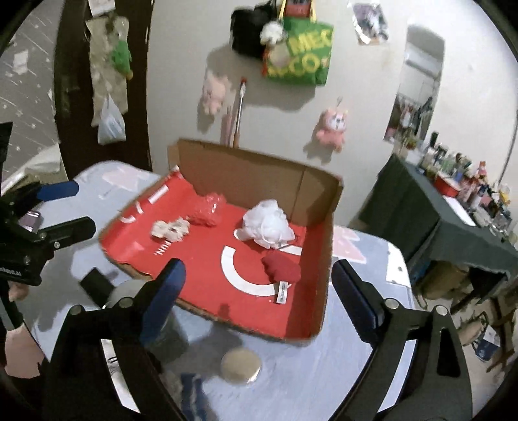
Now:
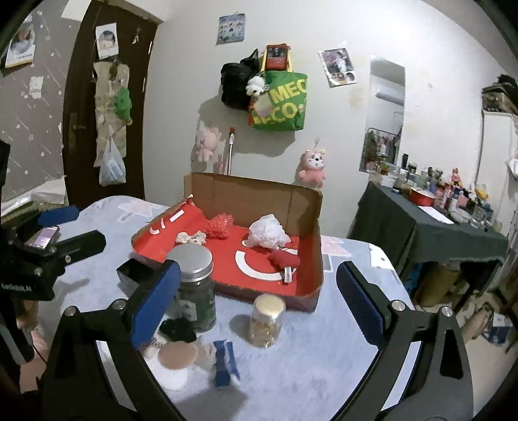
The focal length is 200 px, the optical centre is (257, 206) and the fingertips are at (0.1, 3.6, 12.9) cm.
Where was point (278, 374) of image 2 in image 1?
[248, 416]
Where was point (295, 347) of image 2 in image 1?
[274, 390]
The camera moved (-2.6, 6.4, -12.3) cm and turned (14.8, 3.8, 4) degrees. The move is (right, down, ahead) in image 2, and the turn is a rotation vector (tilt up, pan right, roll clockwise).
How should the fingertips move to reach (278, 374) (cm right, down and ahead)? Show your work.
Match in image 1: (248, 416)
Lens distortion: too large to triangulate
Depth by eye ≈ 19.1 cm
Right of the camera ≈ 2.7 cm
Down from the camera ≈ 21.8 cm
Offset = (right, down, depth) - fingertips = (2.7, 21.8, 19.1) - (0.1, 3.6, 12.9) = (2.6, 18.2, 6.2) cm
Between the fingers? no
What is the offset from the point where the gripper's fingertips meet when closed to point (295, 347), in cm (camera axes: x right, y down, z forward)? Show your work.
Match in image 1: (274, 390)
Lens distortion: too large to triangulate
Depth by eye ≈ 23.2 cm
Right of the camera ≈ 5.5 cm
Down from the camera ≈ 20.3 cm
Offset = (right, down, depth) - fingertips = (5.5, 20.3, 23.2) - (0.1, 3.6, 12.9) = (5.4, 16.7, 10.3) cm
Between the fingers? no
